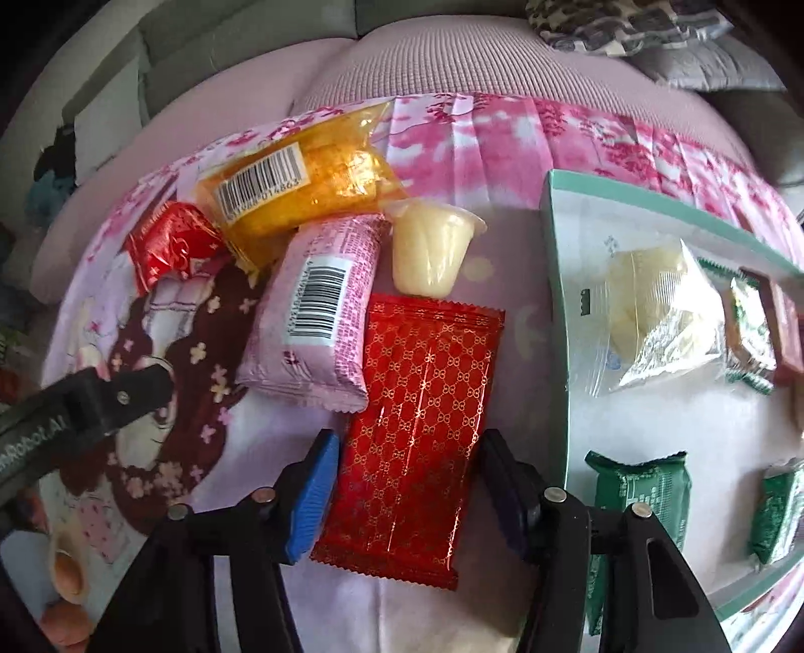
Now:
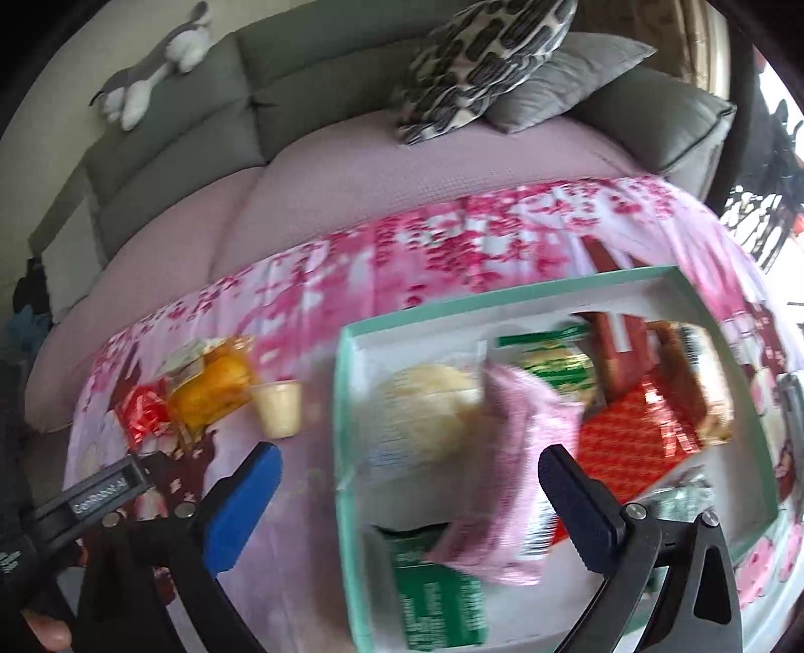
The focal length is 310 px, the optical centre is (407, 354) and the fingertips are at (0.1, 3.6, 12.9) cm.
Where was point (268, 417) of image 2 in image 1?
[418, 254]
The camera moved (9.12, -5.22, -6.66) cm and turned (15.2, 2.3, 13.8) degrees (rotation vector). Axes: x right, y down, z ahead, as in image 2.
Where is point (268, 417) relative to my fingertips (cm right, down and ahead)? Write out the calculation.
Same point in image 1: (418, 254)
Lens distortion: too large to triangulate
Estimated depth ≈ 19.6 cm
Right of the camera ≈ -9.6 cm
Down from the camera ≈ 4.4 cm
From the fingertips = (right, down, depth) − fingertips = (-9.6, 4.4, 19.6) − (0.1, 3.6, 12.9) = (-9.7, 0.8, 6.7) cm
If I closed now, would that point be between the fingertips? no
